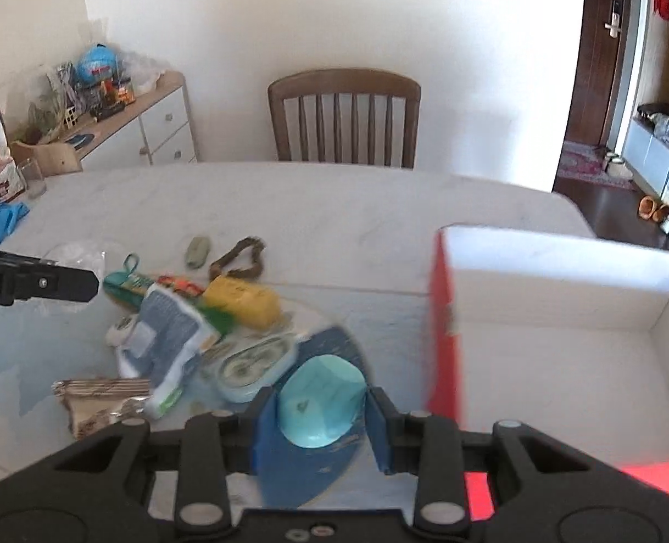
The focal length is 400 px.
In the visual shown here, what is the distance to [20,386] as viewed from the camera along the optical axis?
0.339m

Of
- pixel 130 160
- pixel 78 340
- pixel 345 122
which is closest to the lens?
pixel 78 340

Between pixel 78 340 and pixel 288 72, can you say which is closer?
pixel 78 340

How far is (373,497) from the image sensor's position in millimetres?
267

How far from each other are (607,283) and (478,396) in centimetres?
17.5

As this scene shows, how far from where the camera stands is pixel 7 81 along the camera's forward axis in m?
0.720

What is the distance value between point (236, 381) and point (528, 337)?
11.07 inches

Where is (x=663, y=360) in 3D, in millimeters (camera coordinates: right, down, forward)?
(356, 87, 328)

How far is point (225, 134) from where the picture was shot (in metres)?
1.348

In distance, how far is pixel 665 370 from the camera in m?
0.321

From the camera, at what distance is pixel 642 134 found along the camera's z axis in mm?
2091

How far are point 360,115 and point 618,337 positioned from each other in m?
1.027

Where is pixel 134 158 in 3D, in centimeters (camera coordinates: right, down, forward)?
(-54.0, -31.7, 99.6)

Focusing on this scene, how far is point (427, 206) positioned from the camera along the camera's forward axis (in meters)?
0.562

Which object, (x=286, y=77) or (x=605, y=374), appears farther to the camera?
(x=286, y=77)

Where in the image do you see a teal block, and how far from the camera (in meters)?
(322, 401), 0.122 meters

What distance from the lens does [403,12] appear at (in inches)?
40.24

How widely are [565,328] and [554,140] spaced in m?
1.087
